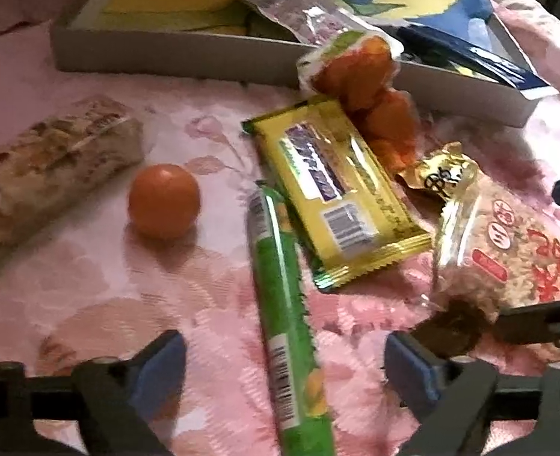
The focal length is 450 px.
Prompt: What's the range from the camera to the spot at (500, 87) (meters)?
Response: 0.267 m

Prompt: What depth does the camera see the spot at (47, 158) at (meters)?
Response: 0.174 m

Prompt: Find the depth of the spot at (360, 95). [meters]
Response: 0.241 m

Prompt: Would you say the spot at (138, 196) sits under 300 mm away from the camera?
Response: Yes

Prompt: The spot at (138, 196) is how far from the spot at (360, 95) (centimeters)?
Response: 13.5 cm

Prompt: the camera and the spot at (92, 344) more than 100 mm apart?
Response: Yes

